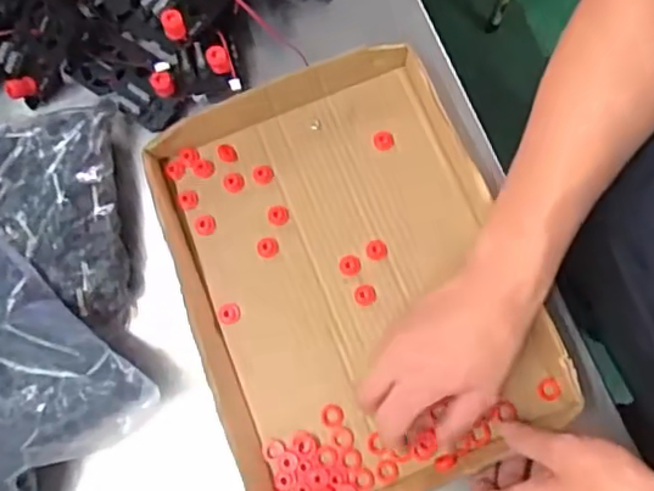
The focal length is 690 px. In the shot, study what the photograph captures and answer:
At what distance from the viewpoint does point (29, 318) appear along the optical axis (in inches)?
18.11

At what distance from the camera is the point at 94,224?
51.3 centimetres

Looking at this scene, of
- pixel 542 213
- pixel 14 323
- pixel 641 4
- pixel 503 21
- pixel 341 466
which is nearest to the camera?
pixel 641 4

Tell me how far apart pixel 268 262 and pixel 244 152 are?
0.306ft

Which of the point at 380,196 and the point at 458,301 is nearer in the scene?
the point at 458,301

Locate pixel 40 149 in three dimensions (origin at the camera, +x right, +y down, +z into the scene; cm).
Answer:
(-21.2, -7.2, 51.8)

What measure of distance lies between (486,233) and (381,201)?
0.14m

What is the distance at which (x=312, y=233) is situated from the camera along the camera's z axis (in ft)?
1.80

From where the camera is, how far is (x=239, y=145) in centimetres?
56.4

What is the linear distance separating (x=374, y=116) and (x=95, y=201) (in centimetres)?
23.2

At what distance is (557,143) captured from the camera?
0.40 meters

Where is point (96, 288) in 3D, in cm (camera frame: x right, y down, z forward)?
(-16.9, 3.1, 51.4)

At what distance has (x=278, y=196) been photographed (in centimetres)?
55.3

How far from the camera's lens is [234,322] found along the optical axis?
1.741 ft

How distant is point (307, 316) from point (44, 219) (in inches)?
8.03

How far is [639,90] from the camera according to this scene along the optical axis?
374 mm

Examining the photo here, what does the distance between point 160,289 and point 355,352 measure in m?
0.18

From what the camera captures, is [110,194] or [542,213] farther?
[110,194]

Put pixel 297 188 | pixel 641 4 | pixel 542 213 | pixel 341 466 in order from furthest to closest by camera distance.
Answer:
1. pixel 297 188
2. pixel 341 466
3. pixel 542 213
4. pixel 641 4

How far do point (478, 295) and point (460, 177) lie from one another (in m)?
0.12

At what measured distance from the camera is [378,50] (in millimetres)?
553

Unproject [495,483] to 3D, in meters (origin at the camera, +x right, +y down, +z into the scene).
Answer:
(0.115, 0.163, 0.471)

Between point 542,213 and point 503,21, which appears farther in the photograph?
point 503,21
